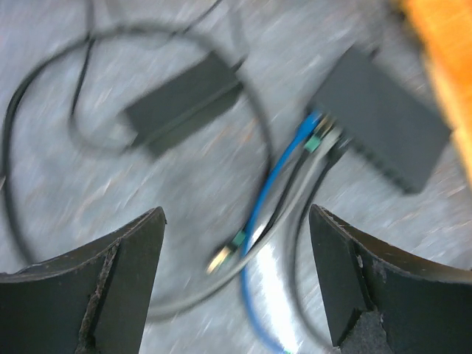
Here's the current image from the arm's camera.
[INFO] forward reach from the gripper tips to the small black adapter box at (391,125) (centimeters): 17
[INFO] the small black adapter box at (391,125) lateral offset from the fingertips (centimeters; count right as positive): 17
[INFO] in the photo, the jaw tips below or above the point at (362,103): below
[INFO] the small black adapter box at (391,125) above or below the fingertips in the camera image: above
